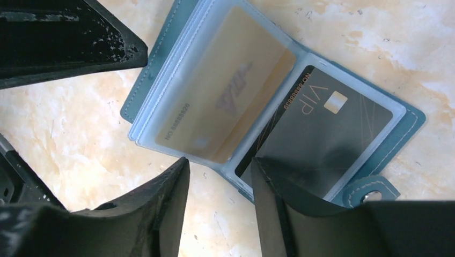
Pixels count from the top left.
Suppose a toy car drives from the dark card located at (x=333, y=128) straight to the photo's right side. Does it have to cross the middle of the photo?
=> no
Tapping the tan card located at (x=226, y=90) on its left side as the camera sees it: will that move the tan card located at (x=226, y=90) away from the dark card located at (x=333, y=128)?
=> no
